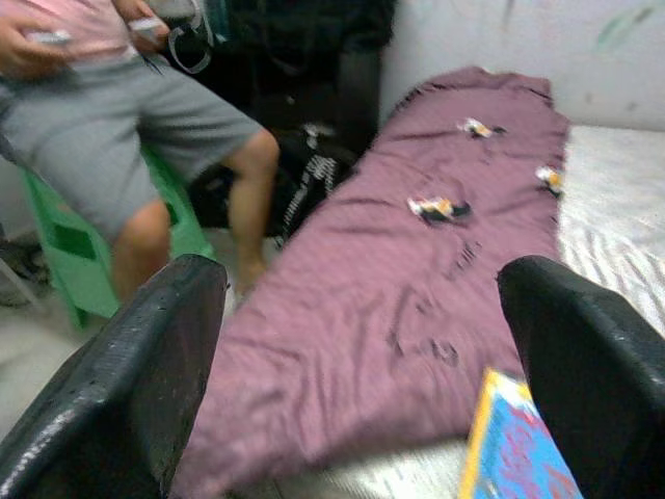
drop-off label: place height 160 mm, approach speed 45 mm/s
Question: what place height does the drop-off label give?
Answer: 160 mm

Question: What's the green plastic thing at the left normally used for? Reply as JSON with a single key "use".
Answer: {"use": "sitting on"}

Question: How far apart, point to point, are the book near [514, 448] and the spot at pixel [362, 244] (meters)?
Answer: 0.409

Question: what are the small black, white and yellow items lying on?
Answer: a purple cloth

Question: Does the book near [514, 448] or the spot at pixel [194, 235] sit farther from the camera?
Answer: spot at pixel [194, 235]

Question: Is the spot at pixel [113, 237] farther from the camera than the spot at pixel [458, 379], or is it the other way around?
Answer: spot at pixel [113, 237]

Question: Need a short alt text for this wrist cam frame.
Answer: Gripper over a bed, seated person nearby

